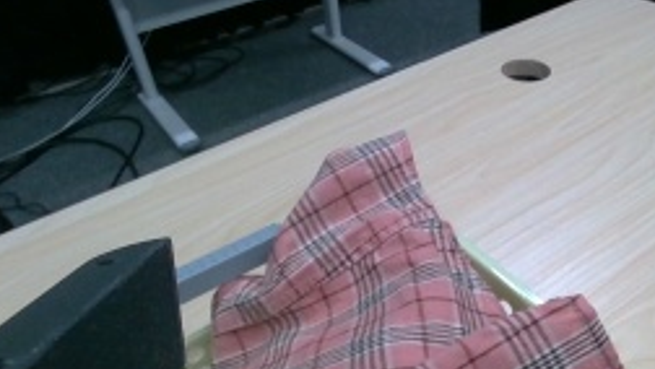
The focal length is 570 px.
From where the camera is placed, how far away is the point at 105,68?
2382mm

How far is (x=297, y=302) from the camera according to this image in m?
0.262

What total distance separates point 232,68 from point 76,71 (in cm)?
60.2

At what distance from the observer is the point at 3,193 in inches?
72.40

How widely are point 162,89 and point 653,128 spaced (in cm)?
197.8

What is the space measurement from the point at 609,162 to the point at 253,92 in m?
1.778

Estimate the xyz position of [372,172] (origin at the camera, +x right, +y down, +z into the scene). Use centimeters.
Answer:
(2.3, -0.5, 27.5)

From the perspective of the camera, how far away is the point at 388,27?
244.7 centimetres

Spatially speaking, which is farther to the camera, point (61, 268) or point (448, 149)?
point (448, 149)

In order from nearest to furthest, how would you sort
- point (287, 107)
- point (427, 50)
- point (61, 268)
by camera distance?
point (61, 268) < point (287, 107) < point (427, 50)

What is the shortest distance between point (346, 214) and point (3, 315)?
254 millimetres

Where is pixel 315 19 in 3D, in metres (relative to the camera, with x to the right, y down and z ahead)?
(-0.042, -0.729, 2.580)

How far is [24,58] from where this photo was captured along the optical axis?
88.59 inches

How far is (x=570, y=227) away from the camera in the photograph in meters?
0.380

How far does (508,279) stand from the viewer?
0.799ft

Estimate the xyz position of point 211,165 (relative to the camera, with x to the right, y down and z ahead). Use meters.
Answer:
(-0.095, -0.016, 0.493)

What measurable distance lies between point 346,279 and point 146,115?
196.7cm

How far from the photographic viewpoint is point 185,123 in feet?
6.297

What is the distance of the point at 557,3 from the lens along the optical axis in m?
1.765

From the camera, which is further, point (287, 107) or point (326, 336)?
point (287, 107)

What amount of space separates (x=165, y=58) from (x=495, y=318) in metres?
2.363

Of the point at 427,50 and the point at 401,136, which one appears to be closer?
the point at 401,136

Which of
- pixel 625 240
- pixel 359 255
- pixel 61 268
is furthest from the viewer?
pixel 61 268
